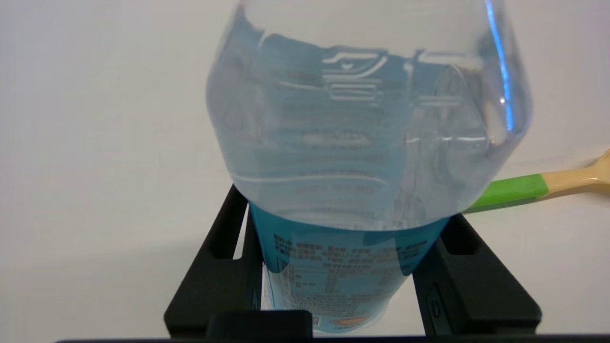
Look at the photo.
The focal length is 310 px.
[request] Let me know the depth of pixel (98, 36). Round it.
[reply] 27 cm
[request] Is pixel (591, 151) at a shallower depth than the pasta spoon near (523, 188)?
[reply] no
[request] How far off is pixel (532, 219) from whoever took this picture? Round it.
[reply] 20 cm
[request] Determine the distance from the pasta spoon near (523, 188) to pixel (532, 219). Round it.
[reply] 2 cm
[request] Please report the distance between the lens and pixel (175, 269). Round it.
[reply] 18 cm
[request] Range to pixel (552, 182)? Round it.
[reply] 20 cm
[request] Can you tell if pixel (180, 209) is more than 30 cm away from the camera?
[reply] no
